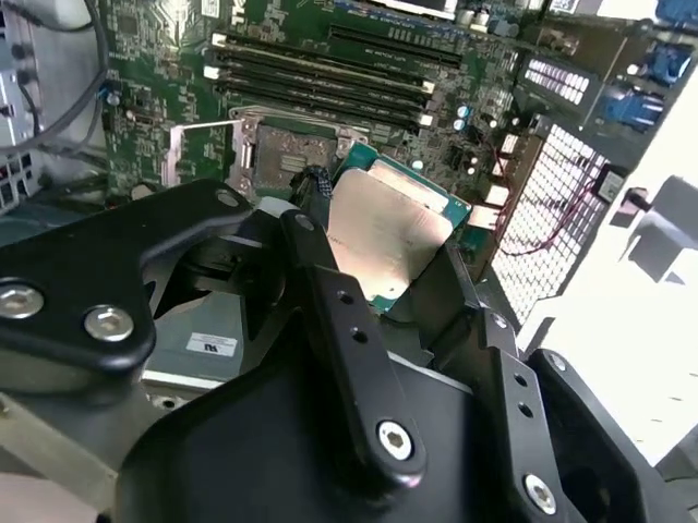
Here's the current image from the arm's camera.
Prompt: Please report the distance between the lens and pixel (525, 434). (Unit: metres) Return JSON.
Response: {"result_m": 0.081}

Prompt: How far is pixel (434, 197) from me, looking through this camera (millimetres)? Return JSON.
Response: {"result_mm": 147}

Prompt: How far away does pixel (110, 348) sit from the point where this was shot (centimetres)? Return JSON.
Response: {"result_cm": 6.1}

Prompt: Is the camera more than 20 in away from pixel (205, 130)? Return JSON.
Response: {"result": false}

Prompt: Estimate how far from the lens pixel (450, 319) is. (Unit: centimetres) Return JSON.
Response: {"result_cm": 13.5}

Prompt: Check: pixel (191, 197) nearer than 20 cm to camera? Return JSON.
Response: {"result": true}

